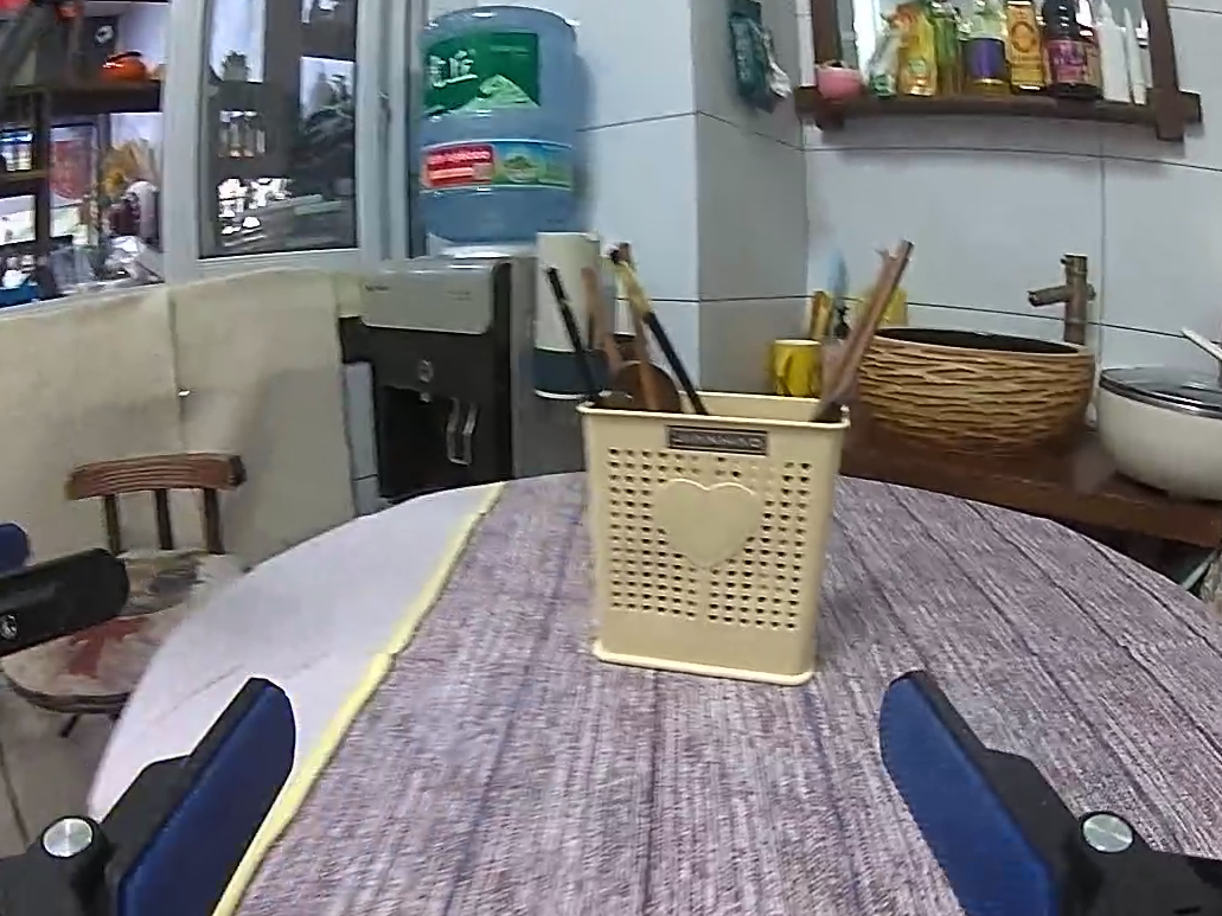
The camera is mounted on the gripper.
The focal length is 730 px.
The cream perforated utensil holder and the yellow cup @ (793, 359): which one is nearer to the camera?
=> The cream perforated utensil holder sits closer.
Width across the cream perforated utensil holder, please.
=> Roughly 5.1 inches.
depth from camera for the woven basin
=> Depth: 32.4 inches.
